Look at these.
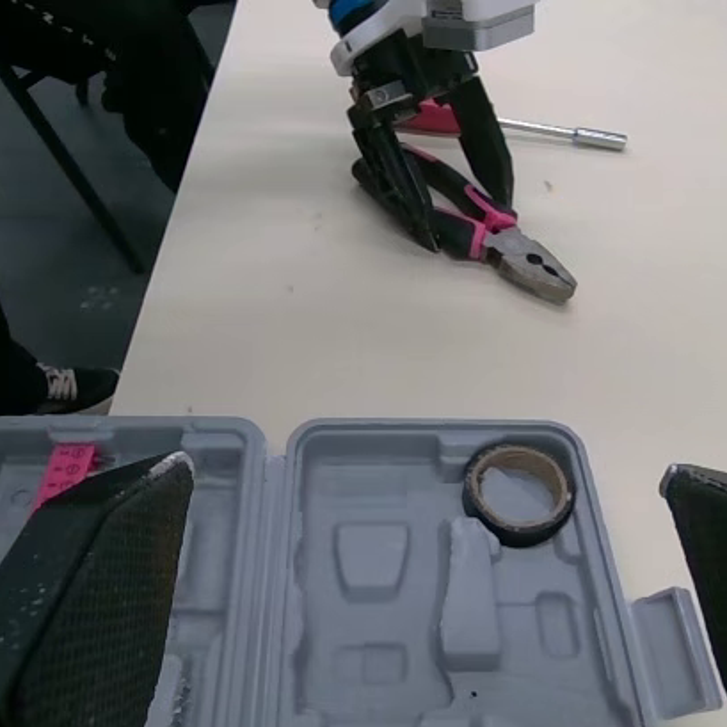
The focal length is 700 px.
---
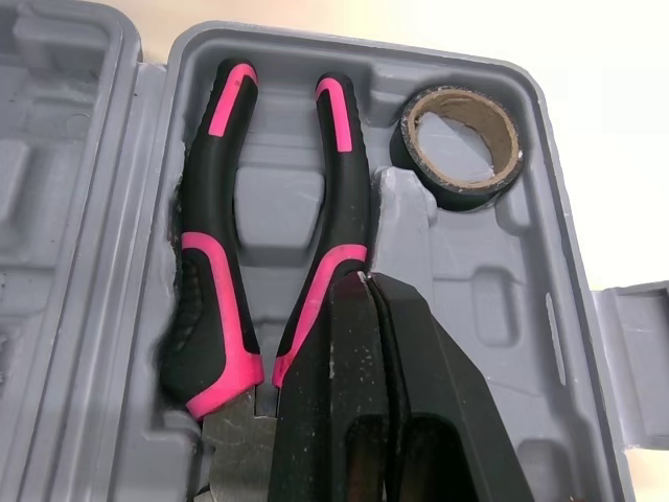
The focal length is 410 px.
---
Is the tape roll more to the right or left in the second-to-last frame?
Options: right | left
right
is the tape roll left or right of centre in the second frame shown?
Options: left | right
right
